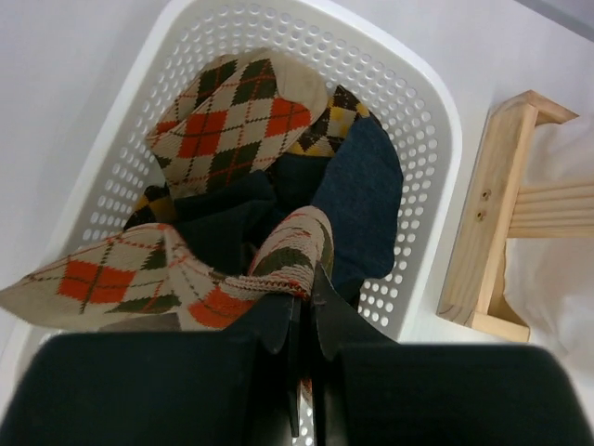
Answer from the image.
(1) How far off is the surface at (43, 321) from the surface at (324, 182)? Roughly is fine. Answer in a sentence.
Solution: A string stretched from the surface at (324, 182) to the surface at (43, 321) would measure 0.19 m.
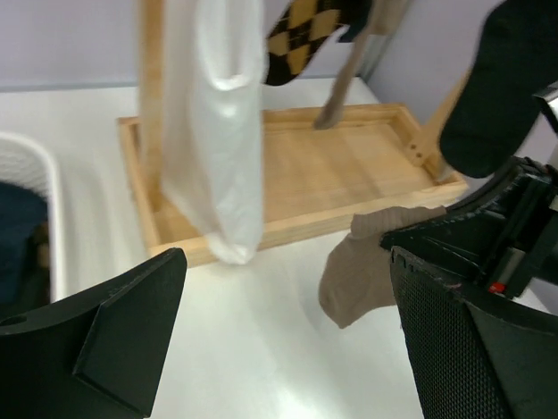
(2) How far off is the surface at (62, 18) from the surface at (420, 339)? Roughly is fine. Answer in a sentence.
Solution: A string stretched from the surface at (420, 339) to the surface at (62, 18) would measure 0.65 m.
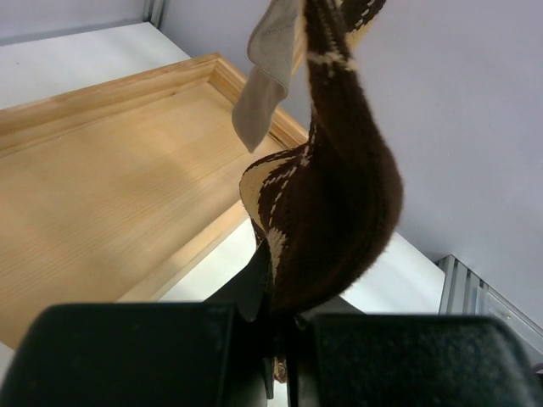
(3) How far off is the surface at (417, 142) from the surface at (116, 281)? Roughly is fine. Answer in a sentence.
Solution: A string stretched from the surface at (116, 281) to the surface at (417, 142) would measure 0.47 m.
